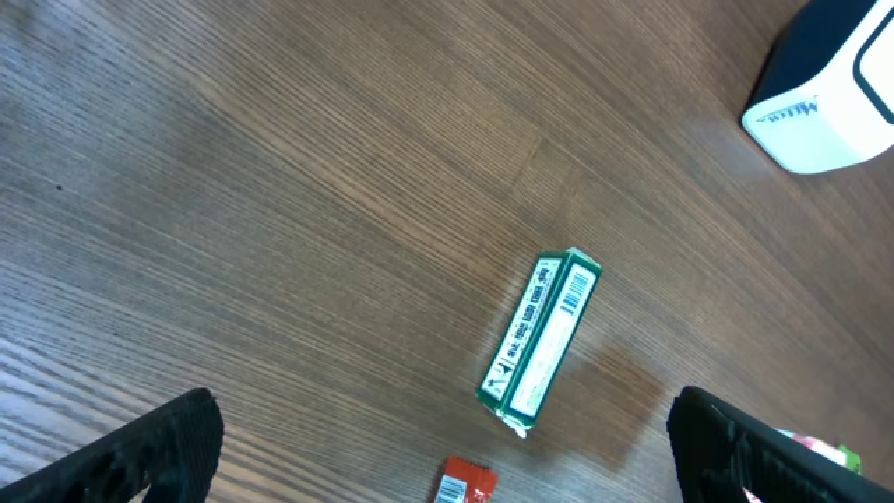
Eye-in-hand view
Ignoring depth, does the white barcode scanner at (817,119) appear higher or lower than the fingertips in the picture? Higher.
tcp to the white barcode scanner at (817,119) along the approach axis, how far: 0.247 m.
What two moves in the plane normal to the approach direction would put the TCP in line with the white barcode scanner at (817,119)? Right by 0.254 m; up by 0.019 m.
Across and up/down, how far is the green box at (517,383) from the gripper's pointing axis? Right by 0.037 m; down by 0.093 m.
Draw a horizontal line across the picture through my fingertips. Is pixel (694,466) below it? Yes.
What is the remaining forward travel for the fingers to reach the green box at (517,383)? 0.111 m.
